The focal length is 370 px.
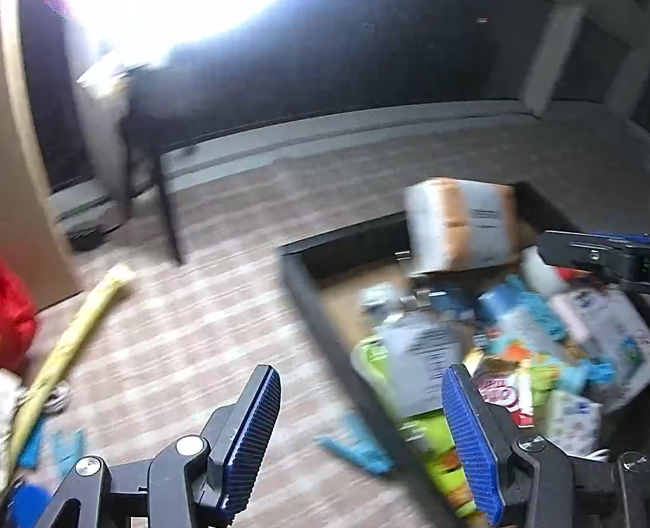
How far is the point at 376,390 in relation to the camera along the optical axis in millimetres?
235

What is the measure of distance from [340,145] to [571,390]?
1.400 ft

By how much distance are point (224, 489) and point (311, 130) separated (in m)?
0.506

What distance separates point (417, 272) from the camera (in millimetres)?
335

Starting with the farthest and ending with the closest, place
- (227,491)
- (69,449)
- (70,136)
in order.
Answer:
(70,136), (69,449), (227,491)

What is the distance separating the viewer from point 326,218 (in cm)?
40.4

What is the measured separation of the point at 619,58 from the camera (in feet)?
2.577

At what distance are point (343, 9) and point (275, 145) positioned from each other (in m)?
0.216

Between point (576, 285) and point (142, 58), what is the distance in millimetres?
449

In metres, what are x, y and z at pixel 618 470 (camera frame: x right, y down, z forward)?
(0.063, 0.046, 0.052)

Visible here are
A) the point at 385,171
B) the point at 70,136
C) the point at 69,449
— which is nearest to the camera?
the point at 69,449

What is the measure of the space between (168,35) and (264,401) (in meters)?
0.288

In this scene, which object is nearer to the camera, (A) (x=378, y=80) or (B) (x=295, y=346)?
(B) (x=295, y=346)

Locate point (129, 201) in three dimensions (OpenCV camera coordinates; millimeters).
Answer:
(-227, -72, 378)

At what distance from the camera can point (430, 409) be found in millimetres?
231

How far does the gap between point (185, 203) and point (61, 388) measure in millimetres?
245

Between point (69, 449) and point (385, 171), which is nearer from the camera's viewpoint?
point (69, 449)

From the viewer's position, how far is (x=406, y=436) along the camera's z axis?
210 millimetres

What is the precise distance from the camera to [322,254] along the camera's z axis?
12.80 inches

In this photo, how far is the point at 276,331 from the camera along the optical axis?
305 millimetres

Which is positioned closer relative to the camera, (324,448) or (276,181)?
(324,448)

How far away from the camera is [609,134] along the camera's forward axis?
80.7 centimetres

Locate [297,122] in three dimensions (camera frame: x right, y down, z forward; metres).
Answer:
(-0.043, -0.206, 0.508)
